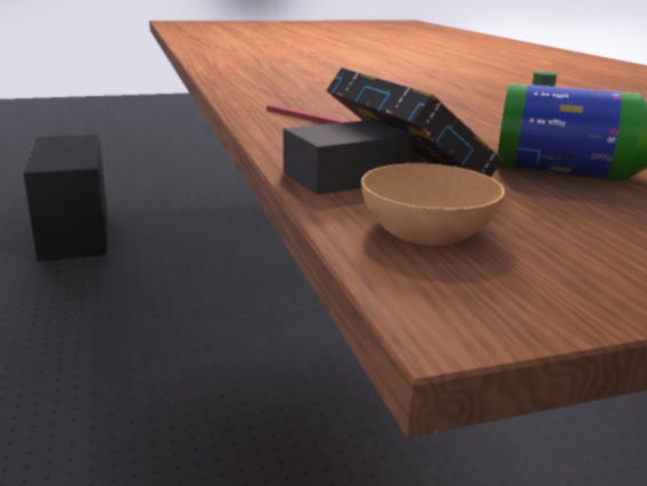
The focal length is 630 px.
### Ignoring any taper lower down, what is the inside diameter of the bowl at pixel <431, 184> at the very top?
approx. 8.6 cm

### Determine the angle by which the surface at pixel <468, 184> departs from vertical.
approx. 17 deg

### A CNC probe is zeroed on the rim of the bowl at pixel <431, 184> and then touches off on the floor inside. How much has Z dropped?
approx. 2.4 cm

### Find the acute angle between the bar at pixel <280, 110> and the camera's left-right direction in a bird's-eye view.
approx. 41 deg

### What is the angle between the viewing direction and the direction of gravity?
approx. 66 deg

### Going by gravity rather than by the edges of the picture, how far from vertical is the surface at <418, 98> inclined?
approx. 37 deg

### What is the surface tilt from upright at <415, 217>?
approx. 14 deg

